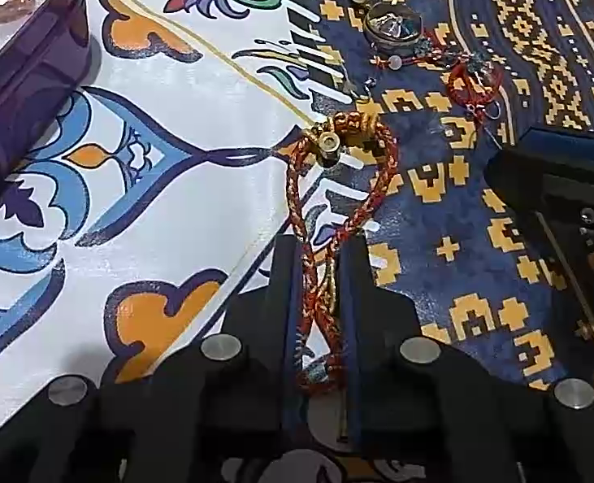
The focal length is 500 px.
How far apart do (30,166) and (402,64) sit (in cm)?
12.2

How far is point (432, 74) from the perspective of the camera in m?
0.160

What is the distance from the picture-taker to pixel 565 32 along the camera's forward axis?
189 mm

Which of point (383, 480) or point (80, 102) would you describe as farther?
point (80, 102)

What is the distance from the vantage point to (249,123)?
0.138 m

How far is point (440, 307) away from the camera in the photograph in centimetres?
12.7

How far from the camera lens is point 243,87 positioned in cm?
14.2

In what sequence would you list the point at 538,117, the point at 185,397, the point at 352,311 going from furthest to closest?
1. the point at 538,117
2. the point at 352,311
3. the point at 185,397

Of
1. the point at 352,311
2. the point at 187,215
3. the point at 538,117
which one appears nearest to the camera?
the point at 352,311

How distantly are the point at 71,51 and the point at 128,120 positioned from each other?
25mm

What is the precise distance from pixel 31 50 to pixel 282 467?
11.1cm

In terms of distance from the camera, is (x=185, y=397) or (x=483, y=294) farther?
(x=483, y=294)

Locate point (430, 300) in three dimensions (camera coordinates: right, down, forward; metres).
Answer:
(0.034, 0.016, 0.128)

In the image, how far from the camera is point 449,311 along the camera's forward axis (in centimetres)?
12.7

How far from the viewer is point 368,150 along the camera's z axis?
0.142m

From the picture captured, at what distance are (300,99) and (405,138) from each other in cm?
3.3

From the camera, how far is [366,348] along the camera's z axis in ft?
0.289

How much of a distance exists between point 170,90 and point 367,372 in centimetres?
9.7

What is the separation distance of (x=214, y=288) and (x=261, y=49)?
0.077 meters

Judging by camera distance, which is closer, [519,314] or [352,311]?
[352,311]

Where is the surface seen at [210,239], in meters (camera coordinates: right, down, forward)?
(-0.021, 0.000, 0.124)

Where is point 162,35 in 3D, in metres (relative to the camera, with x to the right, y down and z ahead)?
(-0.043, -0.062, 0.141)

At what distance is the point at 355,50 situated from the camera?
0.161m
